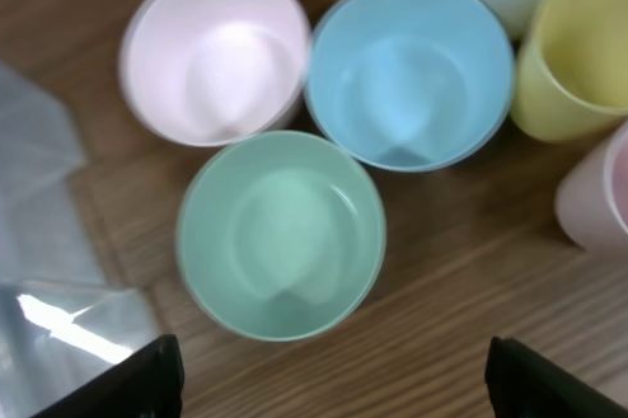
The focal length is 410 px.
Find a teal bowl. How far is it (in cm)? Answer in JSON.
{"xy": [281, 236], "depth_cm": 28.2}
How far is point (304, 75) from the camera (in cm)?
25.0
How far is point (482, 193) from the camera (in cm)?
27.2
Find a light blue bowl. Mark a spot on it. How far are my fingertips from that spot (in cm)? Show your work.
Where the fingertips would meet: pixel (343, 355), depth ≈ 9.5 cm
Light blue bowl: pixel (408, 87), depth ≈ 28.7 cm
Forward = object depth - fingertip depth = 28.7 - 9.5 = 19.2 cm
Right of the fingertips ≈ 4.5 cm
Down from the fingertips ≈ -11.7 cm
Distance = √(forward² + right² + down²) = √(19.2² + 4.5² + (-11.7)²) = 22.9 cm
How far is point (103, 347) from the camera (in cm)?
28.2
